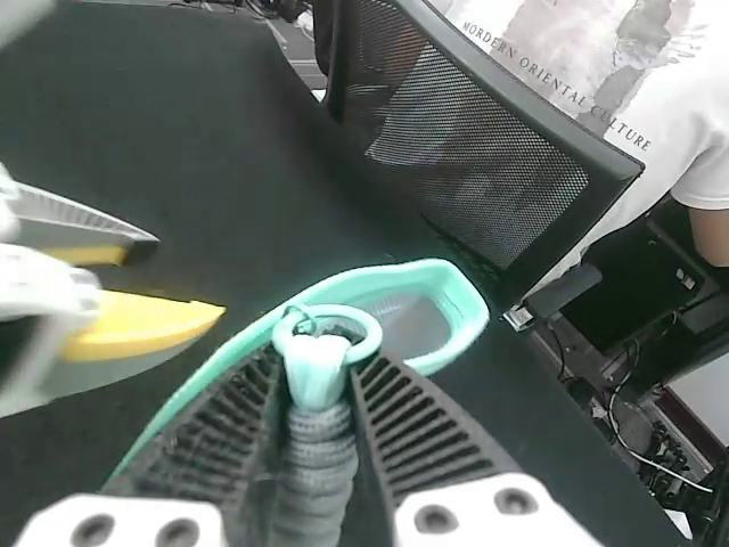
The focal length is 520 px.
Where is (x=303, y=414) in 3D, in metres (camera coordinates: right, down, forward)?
(-0.012, 0.033, 0.115)

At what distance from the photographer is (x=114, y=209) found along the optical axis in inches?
16.87

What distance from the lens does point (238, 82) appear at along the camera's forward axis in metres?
0.613

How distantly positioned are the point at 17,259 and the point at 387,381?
103 mm

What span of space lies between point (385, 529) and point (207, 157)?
0.481 m

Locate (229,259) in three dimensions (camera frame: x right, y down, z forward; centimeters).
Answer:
(-10.9, -0.6, 44.2)

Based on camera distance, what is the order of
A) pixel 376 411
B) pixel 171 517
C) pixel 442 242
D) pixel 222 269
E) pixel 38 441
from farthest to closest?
pixel 442 242 > pixel 222 269 > pixel 38 441 > pixel 376 411 > pixel 171 517

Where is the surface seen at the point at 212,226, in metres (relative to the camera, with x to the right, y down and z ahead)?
(-0.128, -0.035, 0.458)

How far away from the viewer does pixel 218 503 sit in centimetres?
7.9

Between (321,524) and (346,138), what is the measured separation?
0.554 metres

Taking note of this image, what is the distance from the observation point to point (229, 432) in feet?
0.308

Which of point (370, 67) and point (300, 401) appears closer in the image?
point (300, 401)

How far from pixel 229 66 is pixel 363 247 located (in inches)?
11.64

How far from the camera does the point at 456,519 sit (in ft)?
0.243

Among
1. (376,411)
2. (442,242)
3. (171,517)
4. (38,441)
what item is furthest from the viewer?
(442,242)

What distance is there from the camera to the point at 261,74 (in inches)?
25.29

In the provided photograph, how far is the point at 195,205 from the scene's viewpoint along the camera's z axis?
46.5cm

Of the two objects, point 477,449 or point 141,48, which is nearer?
point 477,449

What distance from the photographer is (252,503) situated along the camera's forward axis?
0.088 meters

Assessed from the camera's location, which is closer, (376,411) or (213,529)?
(213,529)

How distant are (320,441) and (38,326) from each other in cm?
8.0

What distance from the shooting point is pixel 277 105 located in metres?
0.614

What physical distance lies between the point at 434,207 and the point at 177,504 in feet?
2.202
